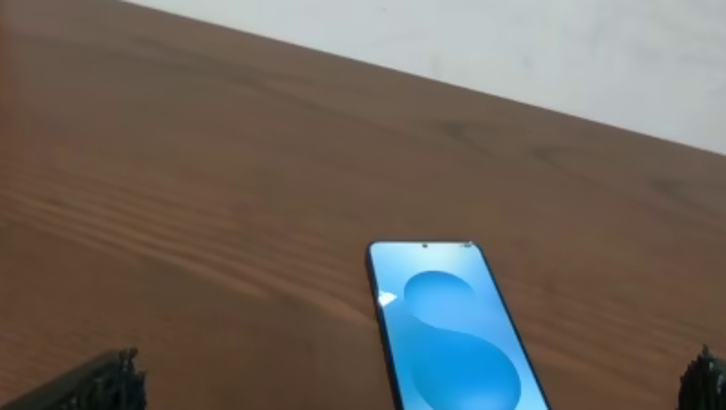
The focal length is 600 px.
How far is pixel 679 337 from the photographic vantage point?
0.35 meters

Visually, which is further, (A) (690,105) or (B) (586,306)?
(A) (690,105)

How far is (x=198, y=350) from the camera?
0.30m

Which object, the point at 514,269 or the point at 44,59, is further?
the point at 44,59

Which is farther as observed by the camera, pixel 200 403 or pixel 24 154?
pixel 24 154

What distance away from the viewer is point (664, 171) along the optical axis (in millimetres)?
526

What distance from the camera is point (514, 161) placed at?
0.49 meters

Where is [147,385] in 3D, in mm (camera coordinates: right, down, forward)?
(-96, 80, 279)

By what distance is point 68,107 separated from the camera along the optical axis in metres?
0.46

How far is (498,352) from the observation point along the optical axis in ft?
1.02

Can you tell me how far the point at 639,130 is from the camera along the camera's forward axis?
58.6 centimetres

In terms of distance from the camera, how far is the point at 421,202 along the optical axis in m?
0.43

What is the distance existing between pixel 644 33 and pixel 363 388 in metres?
0.44

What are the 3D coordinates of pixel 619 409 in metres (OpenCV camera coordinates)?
(0.133, 0.106, 0.302)

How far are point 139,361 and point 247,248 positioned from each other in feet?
0.31

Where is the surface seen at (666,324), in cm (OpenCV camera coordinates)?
(19.0, 7.5, 35.8)

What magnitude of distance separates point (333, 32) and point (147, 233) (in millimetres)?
329

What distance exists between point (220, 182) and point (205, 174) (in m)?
0.01

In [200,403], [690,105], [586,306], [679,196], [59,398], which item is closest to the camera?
[59,398]

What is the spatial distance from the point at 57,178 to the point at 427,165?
0.26m

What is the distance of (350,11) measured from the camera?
592mm

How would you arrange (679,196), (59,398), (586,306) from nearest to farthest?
1. (59,398)
2. (586,306)
3. (679,196)

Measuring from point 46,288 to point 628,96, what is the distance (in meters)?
0.52
